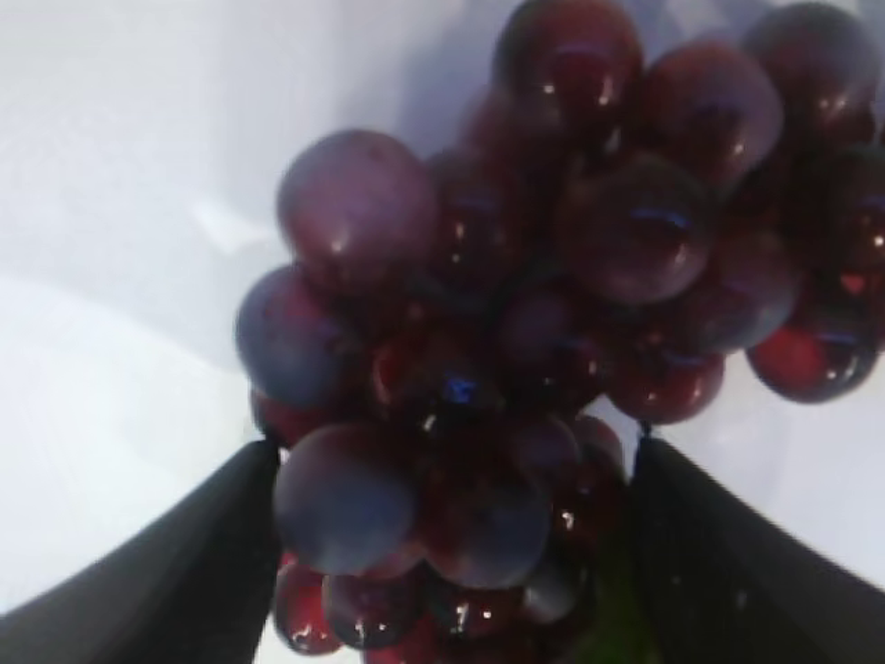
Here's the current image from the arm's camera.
| the grape near (354, 201) position wrt fingertips | Left: 1 cm, up: 6 cm, back: 3 cm. |
